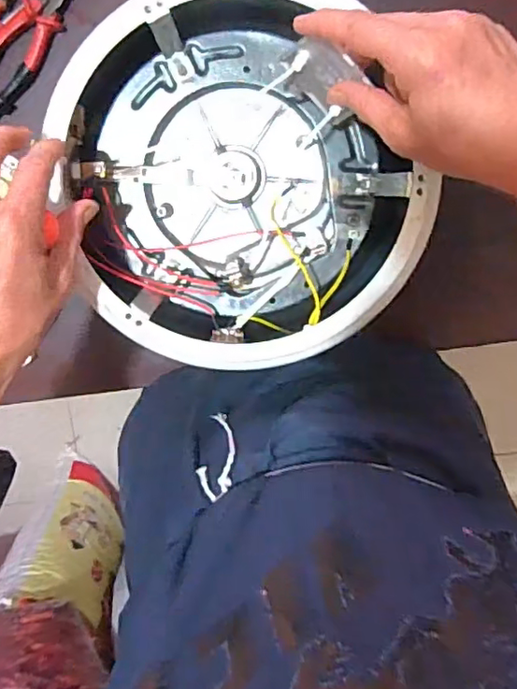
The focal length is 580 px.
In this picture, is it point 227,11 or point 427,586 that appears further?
point 227,11

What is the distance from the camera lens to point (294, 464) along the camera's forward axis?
40.2 cm

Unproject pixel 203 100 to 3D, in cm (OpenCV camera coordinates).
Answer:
(-4.5, -20.0, 44.9)

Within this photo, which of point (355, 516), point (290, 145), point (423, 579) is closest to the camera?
point (423, 579)

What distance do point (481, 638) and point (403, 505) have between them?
9.7 cm

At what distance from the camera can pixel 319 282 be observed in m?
0.47

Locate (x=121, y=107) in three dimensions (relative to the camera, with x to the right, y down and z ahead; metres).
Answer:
(-0.109, -0.189, 0.432)

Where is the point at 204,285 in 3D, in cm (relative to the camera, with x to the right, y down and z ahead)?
(-4.5, -5.0, 47.1)

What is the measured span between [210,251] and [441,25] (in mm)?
242

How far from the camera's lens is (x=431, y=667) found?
257mm

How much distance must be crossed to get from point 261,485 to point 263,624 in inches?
4.44

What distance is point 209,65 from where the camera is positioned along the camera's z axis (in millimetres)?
425

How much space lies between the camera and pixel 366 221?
18.03 inches

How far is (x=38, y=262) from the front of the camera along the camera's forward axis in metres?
0.32

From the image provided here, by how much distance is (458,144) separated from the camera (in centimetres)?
32.2

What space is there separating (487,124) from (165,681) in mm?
308

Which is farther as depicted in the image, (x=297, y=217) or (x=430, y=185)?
(x=297, y=217)

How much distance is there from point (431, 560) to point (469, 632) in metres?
0.04

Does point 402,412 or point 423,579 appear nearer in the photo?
point 423,579

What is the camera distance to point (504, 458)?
1540 millimetres

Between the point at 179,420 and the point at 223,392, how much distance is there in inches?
1.86

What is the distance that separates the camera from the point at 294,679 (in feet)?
0.86

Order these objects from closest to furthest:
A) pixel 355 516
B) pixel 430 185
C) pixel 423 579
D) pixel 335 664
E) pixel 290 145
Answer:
pixel 335 664 → pixel 423 579 → pixel 355 516 → pixel 430 185 → pixel 290 145
